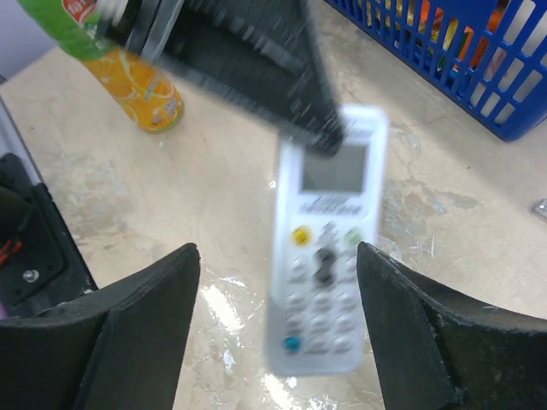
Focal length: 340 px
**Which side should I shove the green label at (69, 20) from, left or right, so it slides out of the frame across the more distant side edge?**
left

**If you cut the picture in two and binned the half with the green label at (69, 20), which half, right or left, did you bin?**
left

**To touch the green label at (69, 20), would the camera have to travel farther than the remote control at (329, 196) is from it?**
yes

